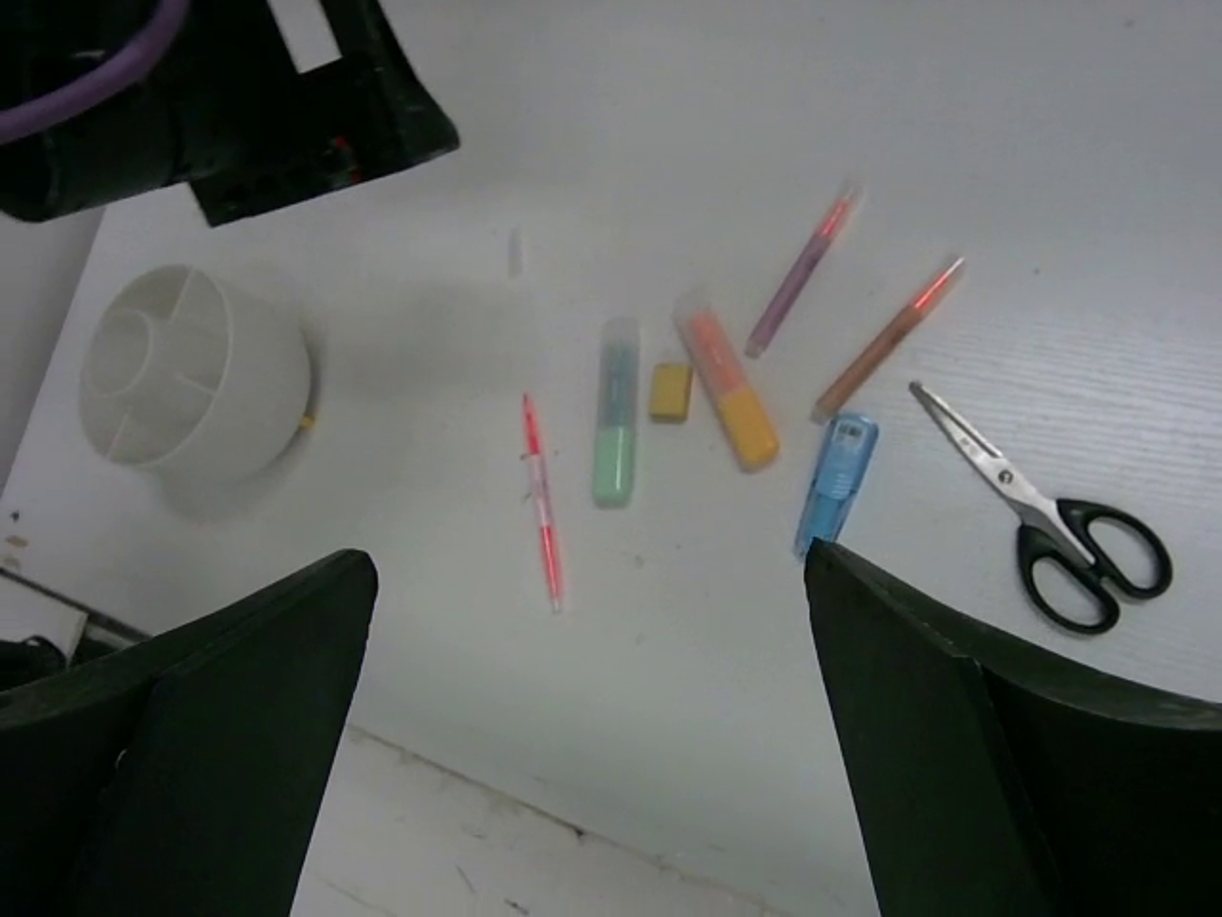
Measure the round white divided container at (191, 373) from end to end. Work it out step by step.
Real size ≈ 13.7 cm
Endpoints: (159, 475), (235, 287)
Size in the image = sqrt((235 - 159)^2 + (475 - 287)^2) = 203 px
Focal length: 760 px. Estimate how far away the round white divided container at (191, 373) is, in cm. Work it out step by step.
Depth = focal length * real size / size in the image = 760 * 13.7 / 203 = 51.3 cm
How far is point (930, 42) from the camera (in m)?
0.46
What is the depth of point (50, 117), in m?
0.23
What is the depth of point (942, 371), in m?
0.42
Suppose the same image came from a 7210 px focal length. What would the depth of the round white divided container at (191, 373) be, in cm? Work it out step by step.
Depth = focal length * real size / size in the image = 7210 * 13.7 / 203 = 486.6 cm
